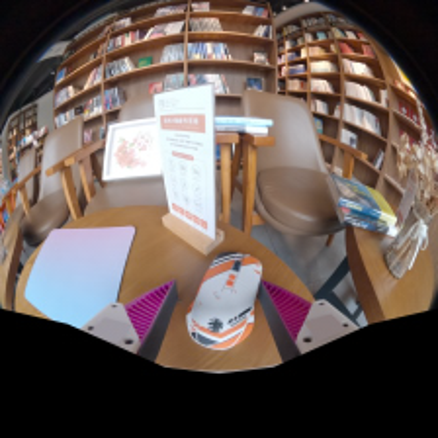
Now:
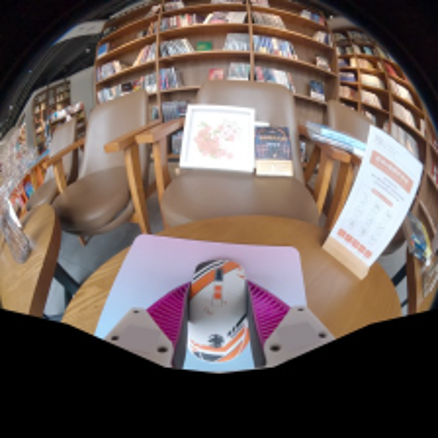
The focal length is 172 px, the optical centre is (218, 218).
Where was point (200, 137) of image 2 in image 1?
[119, 152]
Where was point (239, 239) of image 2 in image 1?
[99, 225]
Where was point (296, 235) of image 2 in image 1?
[144, 217]
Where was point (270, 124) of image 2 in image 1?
hidden
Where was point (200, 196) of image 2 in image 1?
[111, 202]
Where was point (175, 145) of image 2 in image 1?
hidden
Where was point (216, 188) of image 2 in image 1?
[125, 194]
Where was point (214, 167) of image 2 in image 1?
[129, 176]
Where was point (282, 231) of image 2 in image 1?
[133, 216]
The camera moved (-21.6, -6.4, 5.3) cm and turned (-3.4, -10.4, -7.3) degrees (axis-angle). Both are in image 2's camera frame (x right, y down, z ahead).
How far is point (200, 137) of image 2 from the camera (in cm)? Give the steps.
Match in image 1: (119, 152)
Lens distortion: too large to triangulate
Depth ≈ 64.0 cm
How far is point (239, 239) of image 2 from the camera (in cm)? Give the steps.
Match in image 1: (99, 225)
Lens distortion: too large to triangulate
Depth ≈ 26.8 cm
